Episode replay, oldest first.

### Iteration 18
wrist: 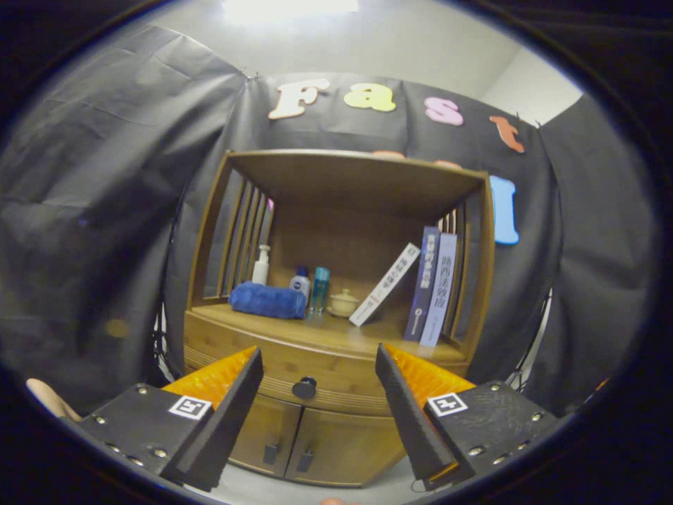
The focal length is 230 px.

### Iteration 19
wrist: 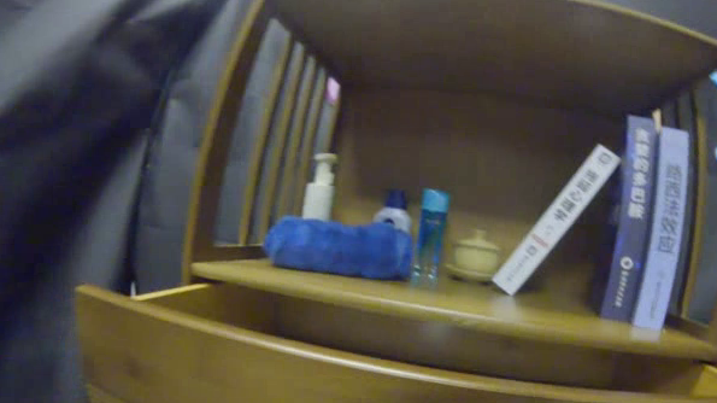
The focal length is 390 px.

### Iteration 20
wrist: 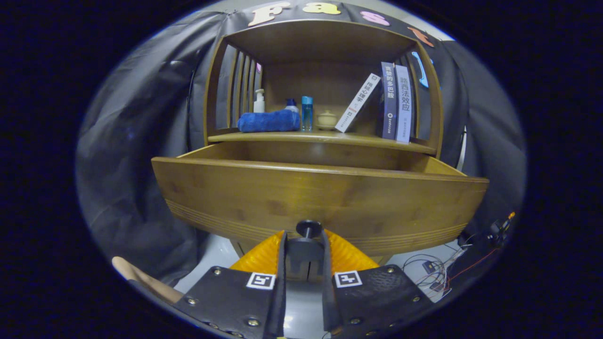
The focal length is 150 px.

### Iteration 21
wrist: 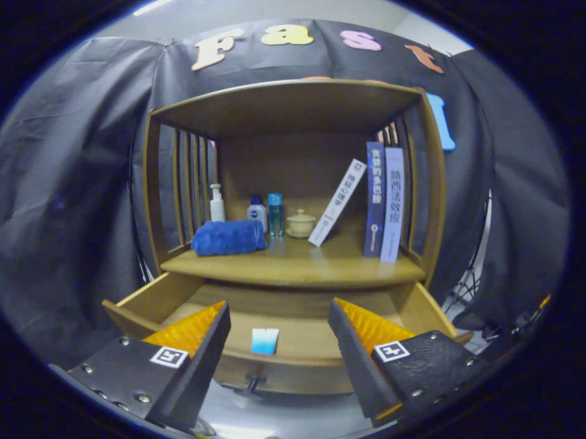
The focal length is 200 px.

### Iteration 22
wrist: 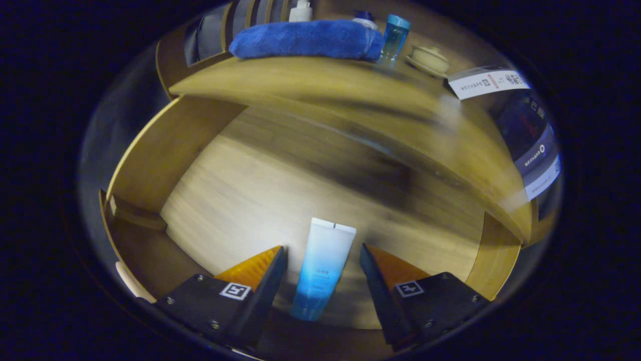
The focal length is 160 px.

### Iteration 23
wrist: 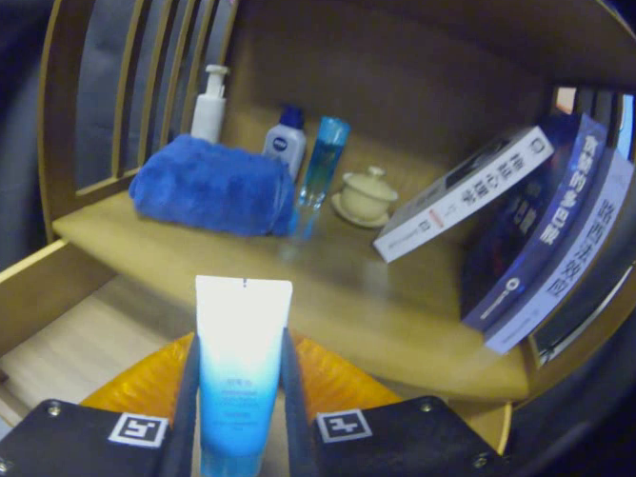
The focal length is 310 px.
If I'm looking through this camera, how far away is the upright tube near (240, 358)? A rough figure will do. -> 12 cm
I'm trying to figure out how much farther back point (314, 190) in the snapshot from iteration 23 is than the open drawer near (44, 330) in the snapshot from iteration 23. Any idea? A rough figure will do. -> 21 cm
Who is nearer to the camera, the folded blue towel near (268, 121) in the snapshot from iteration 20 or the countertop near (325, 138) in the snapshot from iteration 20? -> the countertop
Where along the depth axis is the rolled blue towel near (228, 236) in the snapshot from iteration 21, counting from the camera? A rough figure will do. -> 43 cm
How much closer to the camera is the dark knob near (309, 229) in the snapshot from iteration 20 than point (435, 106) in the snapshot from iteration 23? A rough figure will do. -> 27 cm
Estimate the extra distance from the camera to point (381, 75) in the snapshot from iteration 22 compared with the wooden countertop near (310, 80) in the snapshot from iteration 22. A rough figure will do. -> 2 cm
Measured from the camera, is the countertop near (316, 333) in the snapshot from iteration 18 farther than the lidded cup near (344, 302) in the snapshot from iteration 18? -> no
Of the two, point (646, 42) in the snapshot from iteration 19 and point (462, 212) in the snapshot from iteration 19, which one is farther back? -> point (462, 212) in the snapshot from iteration 19
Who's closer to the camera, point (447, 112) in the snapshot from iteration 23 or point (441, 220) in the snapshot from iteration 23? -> point (441, 220) in the snapshot from iteration 23
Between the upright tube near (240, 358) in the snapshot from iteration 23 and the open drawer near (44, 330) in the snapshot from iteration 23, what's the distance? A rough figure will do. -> 28 cm
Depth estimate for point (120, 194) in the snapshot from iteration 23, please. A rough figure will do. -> 30 cm
